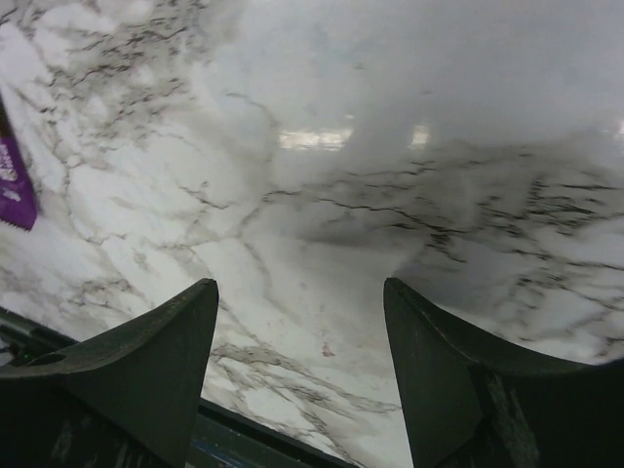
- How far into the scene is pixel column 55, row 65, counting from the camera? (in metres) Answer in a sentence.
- In this image, the depth of pixel column 55, row 65 is roughly 0.18 metres.
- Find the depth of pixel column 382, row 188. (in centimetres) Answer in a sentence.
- The distance from the camera to pixel column 382, row 188 is 13 centimetres.
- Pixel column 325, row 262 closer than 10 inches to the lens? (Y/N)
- Y
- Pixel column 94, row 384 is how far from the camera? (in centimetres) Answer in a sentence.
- Pixel column 94, row 384 sits 6 centimetres from the camera.
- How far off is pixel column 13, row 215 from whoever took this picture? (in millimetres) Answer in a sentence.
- Measured from the camera, pixel column 13, row 215 is 274 millimetres away.
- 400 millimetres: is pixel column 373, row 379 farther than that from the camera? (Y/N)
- N
